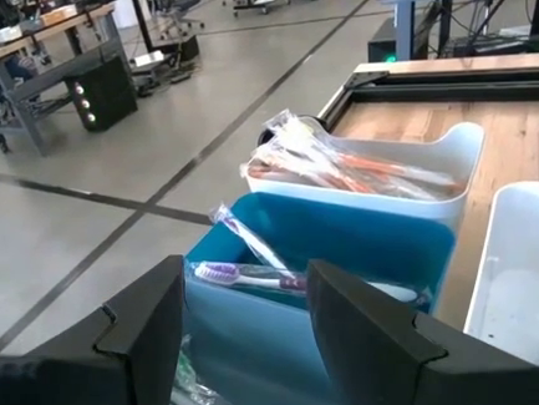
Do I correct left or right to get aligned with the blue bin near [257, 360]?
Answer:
Right.
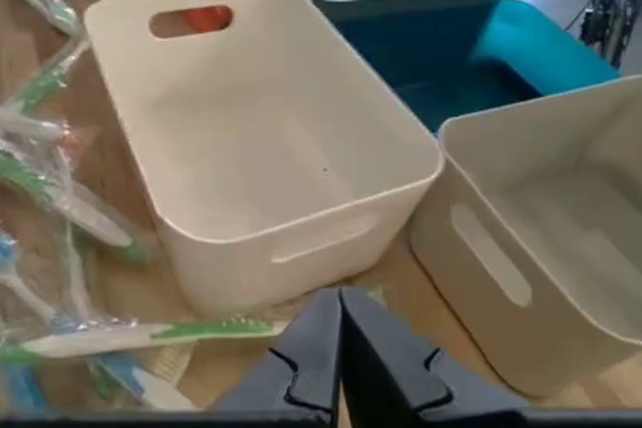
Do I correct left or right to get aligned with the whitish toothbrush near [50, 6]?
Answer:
Left.
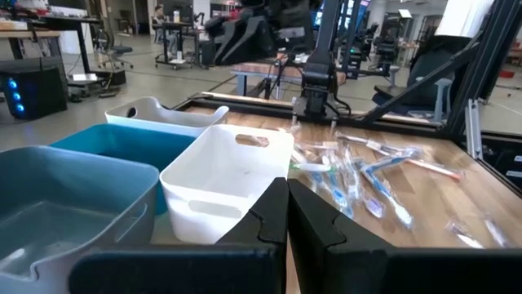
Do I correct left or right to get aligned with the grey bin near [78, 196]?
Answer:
Left.
